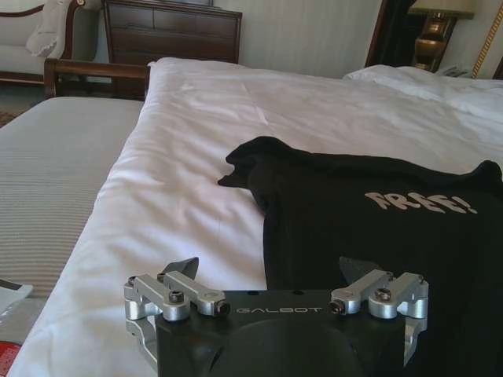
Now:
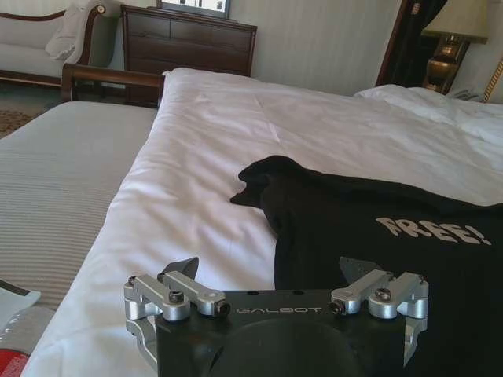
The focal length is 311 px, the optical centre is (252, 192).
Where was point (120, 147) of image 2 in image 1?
[108, 140]
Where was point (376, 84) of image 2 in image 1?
[365, 65]
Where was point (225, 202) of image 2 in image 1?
[212, 184]
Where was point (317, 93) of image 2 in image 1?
[305, 77]
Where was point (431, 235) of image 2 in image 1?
[420, 206]
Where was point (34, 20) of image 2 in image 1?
[11, 15]
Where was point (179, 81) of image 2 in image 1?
[165, 70]
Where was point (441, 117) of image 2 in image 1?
[429, 94]
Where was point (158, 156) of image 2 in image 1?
[144, 144]
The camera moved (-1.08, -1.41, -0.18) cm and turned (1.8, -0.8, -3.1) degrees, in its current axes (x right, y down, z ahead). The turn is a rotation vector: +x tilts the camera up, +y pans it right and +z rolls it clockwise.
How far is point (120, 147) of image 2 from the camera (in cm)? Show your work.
In image 1: (108, 140)
Lens distortion: small
Corrected for the turn = (108, 140) rotated by (-1.8, 0.8, 3.1) degrees = (117, 143)
Shift in y = 143 − 147 = -4 px, too small to triangulate
Estimated depth ≈ 102.0 cm
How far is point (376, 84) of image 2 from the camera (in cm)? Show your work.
In image 1: (365, 65)
Lens distortion: small
Corrected for the turn = (365, 65) rotated by (-1.8, 0.8, 3.1) degrees = (375, 82)
Shift in y = 82 − 84 = -2 px, too small to triangulate
Estimated depth ≈ 361.9 cm
